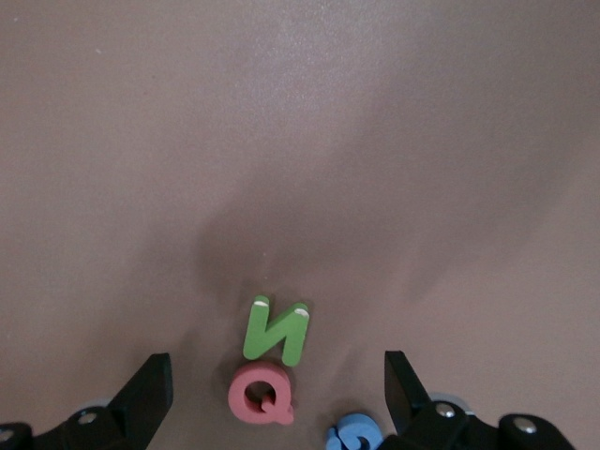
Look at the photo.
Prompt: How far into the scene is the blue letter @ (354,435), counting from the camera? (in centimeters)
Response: Looks like 19.5 cm.

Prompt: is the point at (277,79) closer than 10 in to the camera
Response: Yes

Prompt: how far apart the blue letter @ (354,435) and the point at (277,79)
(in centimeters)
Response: ~18.8 cm

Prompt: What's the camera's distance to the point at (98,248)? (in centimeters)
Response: 17.8 cm or so.

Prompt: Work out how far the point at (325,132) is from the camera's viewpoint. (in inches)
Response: I'd estimate 6.8 in.

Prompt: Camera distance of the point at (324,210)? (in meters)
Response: 0.180 m from the camera.

